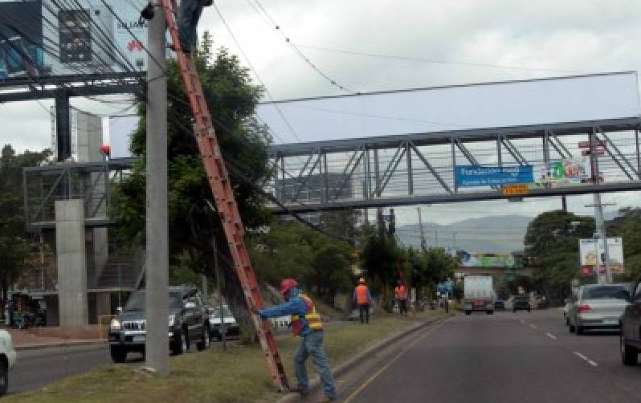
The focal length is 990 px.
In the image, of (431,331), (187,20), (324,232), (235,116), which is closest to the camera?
(187,20)

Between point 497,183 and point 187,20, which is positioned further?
point 497,183

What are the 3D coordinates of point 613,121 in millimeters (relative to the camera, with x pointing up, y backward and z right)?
(3366, -42162, 12267)

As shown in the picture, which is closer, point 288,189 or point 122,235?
point 122,235

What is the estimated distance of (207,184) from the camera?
68.6 feet

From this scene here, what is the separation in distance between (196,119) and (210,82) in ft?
23.2

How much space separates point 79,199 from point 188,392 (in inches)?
1492

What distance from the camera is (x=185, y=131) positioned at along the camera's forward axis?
839 inches

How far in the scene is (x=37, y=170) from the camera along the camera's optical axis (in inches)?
1845

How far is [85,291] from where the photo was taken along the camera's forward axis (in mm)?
50735

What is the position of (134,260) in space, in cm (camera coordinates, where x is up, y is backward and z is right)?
(-352, -5814, -1105)

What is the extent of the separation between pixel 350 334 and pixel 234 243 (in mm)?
14435

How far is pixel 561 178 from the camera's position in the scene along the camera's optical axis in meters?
42.8

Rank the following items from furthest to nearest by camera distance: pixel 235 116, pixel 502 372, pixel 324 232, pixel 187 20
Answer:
pixel 324 232 > pixel 235 116 > pixel 502 372 > pixel 187 20

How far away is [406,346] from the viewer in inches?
1135

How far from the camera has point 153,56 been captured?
1559 cm

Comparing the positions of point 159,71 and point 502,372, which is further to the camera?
point 502,372

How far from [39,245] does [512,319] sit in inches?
1308

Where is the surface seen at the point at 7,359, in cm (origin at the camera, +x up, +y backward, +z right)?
(-270, -1659, -534)

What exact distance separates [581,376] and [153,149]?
8.27 meters

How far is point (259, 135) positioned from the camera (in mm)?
22692

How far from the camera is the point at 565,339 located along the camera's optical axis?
28.4 m

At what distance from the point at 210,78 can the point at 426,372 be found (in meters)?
8.11
